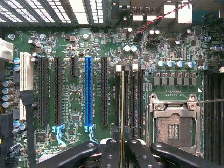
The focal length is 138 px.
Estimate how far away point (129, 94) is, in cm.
18.9
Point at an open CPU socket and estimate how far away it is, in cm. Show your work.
Pixel: (174, 126)
Endpoints: (147, 125), (200, 125)
Size in pixels = 200 - 147 = 53 px
Physical size ~ 7.6 cm
Distance = focal length * physical size / size in pixels = 138 * 7.6 / 53 = 19.8 cm
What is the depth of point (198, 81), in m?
0.19
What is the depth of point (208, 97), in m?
0.19
